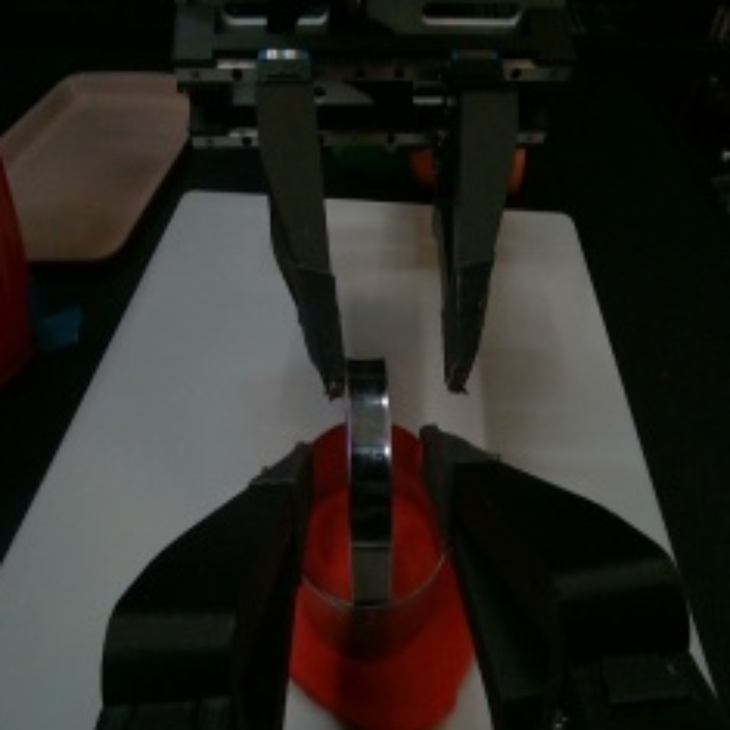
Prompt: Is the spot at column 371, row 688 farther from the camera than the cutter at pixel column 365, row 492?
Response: yes

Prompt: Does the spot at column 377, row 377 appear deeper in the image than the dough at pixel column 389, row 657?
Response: no

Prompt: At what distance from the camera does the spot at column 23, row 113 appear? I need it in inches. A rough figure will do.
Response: Roughly 16 inches from the viewpoint.

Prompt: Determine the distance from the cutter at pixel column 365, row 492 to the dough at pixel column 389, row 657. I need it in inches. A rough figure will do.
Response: About 2 inches.

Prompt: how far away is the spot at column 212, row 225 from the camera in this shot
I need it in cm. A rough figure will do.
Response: I'd say 32 centimeters.

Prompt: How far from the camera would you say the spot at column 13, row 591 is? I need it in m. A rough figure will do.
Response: The camera is 0.18 meters from the spot at column 13, row 591.

